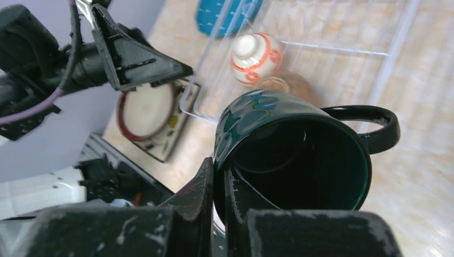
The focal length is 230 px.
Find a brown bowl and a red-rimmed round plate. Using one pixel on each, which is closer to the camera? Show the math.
Brown bowl: pixel (284, 80), depth ≈ 37.4 cm
Red-rimmed round plate: pixel (145, 104), depth ≈ 66.2 cm
Comparison: 37.4 < 66.2
Closer: brown bowl
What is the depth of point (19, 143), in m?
0.640
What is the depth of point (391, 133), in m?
0.135
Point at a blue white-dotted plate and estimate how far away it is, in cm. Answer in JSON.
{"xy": [244, 13], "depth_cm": 54.4}
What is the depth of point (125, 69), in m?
0.287
